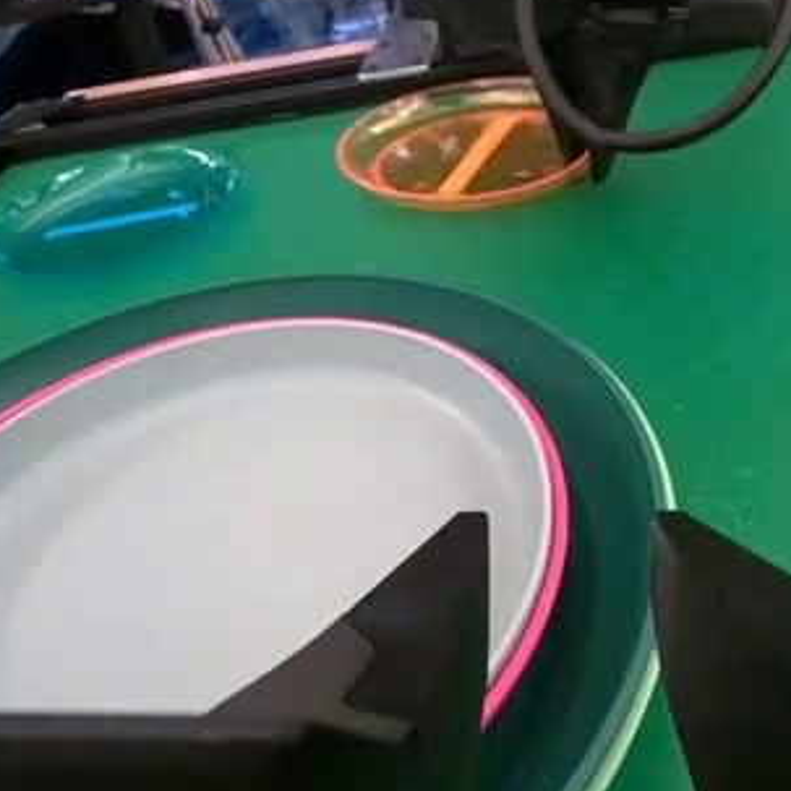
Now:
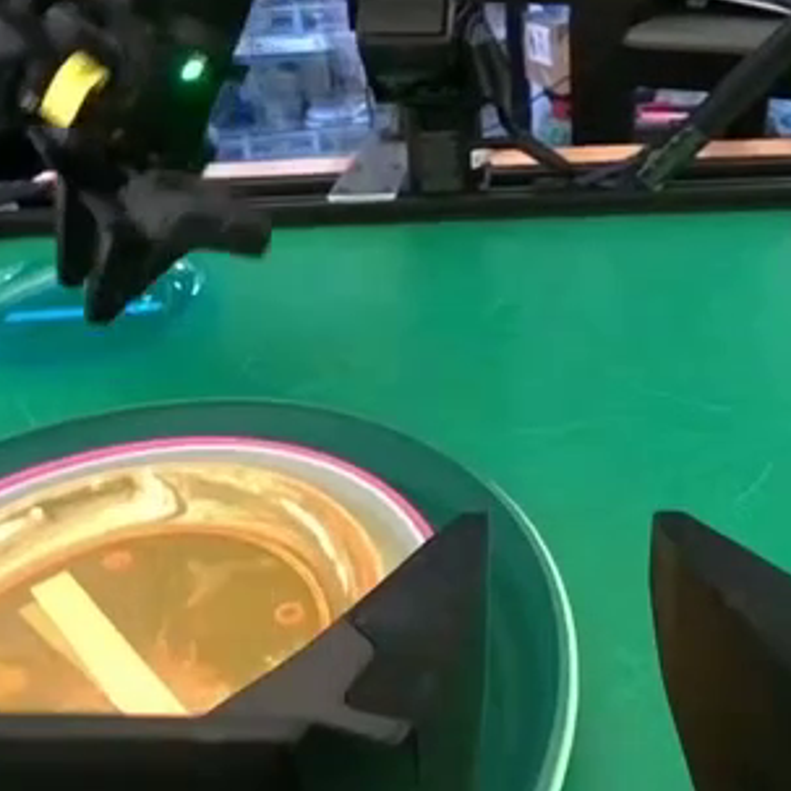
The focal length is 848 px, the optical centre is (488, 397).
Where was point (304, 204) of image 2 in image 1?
[333, 87]
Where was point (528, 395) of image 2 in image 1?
[592, 252]
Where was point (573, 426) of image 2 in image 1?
[643, 278]
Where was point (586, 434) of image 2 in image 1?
[658, 285]
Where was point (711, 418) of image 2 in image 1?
out of view
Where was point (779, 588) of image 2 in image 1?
on the gripper
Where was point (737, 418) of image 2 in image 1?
out of view
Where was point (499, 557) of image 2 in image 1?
[580, 409]
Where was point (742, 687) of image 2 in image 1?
on the gripper
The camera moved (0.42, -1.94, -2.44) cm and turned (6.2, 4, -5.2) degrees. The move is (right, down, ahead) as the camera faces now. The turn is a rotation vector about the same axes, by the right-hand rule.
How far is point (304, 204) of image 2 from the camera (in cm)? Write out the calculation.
In image 1: (333, 87)
Lens distortion: small
With the camera's turn undone = (333, 87) rotated by (-6.2, -4, 5.2) degrees = (302, 169)
Disparity in y = 169 - 204 = -35 px
Pixels from centre = 169 - 397 = -228 px
Depth = (focal length · move down - pixels from centre · move ahead) / disparity = (848 · (-1.94) - (-228) · (-2.44)) / (-35) = (-1645.12 - 556.32) / (-35) = -2201.44 / (-35) = 62.9 cm
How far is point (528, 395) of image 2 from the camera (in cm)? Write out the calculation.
In image 1: (592, 252)
Lens distortion: small
With the camera's turn undone = (592, 252) rotated by (-6.2, -4, 5.2) degrees = (540, 353)
Disparity in y = 353 - 395 = -42 px
Pixels from centre = 353 - 397 = -44 px
Depth = (focal length · move down - pixels from centre · move ahead) / disparity = (848 · (-1.94) - (-44) · (-2.44)) / (-42) = (-1645.12 - 107.36) / (-42) = -1752.48 / (-42) = 41.7 cm
